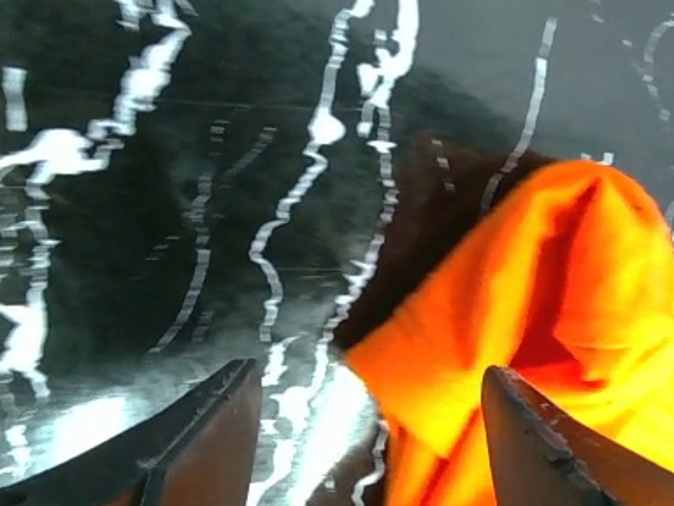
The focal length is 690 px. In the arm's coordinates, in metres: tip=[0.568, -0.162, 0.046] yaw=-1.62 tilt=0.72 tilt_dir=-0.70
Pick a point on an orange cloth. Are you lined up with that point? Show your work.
Orange cloth: at (566, 290)
Spot straight below the gripper: (319, 337)
Gap right in the image ≈ 0.048 m
Gap up in the image ≈ 0.015 m
Image right, in the arm's axes = (cos(yaw), sin(yaw)) = (cos(-1.62), sin(-1.62)) = (-0.049, -0.999)
Image up, in the arm's axes = (-sin(yaw), cos(yaw)) = (0.999, -0.049)
Move = gap right · image right + gap up · image up = 0.048 · (-0.049, -0.999) + 0.015 · (0.999, -0.049) = (0.013, -0.049) m
New position = tip + move = (0.568, -0.162) + (0.013, -0.049) = (0.581, -0.211) m
Distance to move = √(0.013² + (-0.049)²) = 0.051 m
Lined up (within 0.02 m)? 0.051 ≥ 0.02, so no
